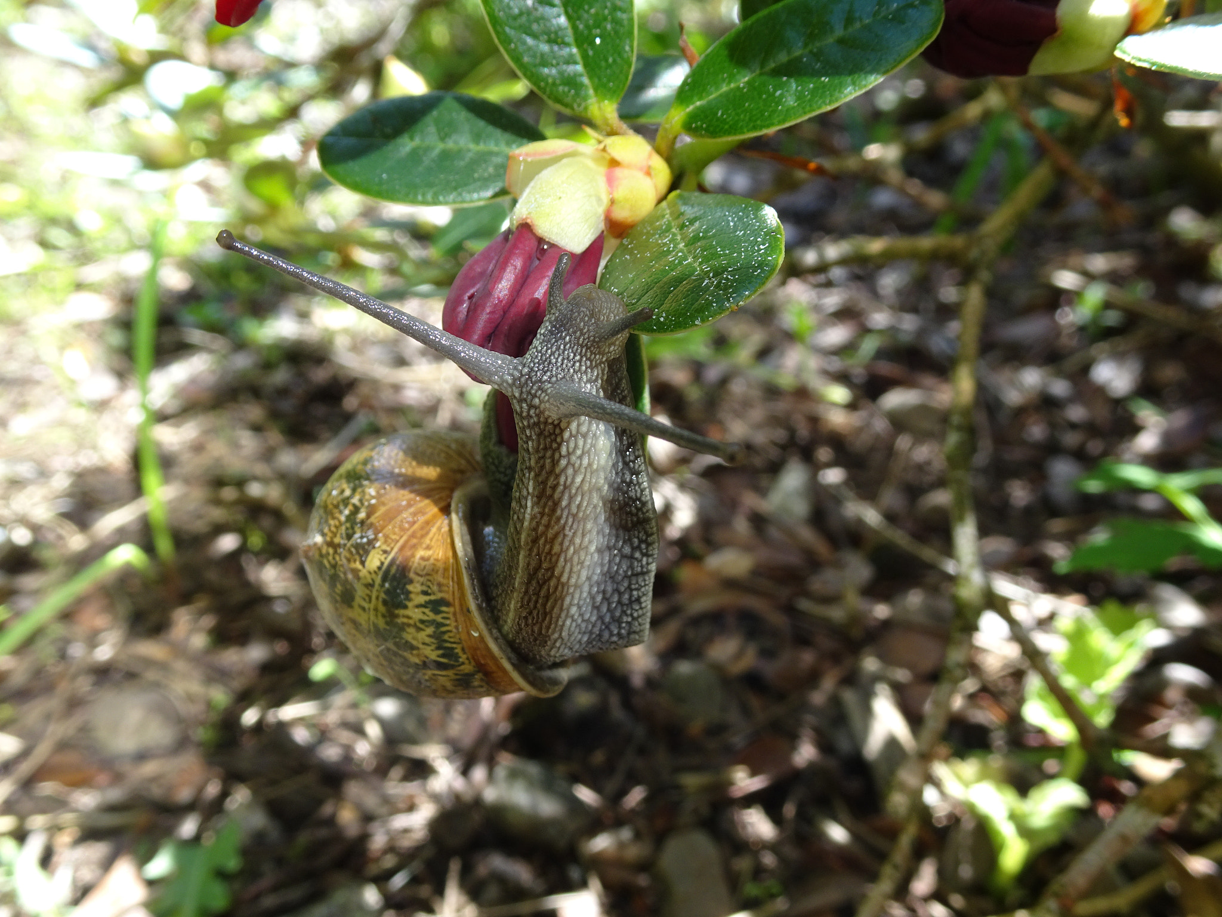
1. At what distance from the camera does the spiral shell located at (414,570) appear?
11.9 centimetres
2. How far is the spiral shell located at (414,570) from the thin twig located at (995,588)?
12.1 centimetres
